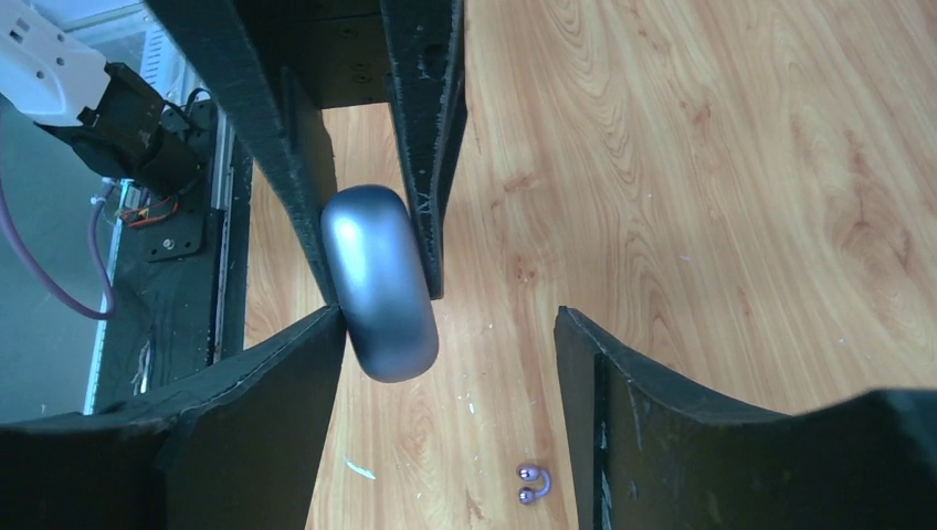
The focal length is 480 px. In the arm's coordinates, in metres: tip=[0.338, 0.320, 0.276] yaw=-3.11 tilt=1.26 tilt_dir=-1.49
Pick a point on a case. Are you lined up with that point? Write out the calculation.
Case: pixel (378, 282)
Going straight down, the gripper lands at: (444, 319)
Error right in the image ~ -0.015 m
Error up in the image ~ 0.005 m
Image right, in the arm's axes = (cos(yaw), sin(yaw)) = (cos(-3.11), sin(-3.11)) = (-1.000, -0.032)
Image up, in the arm's axes = (-sin(yaw), cos(yaw)) = (0.032, -1.000)
Move = error right * image right + error up * image up = -0.015 * (-1.000, -0.032) + 0.005 * (0.032, -1.000) = (0.015, -0.005) m
New position = tip + move = (0.338, 0.320) + (0.015, -0.005) = (0.353, 0.315) m
Length of the move = sqrt(0.015**2 + (-0.005)**2) = 0.016 m
Lined up (within 0.02 m)? 0.016 < 0.02, so yes
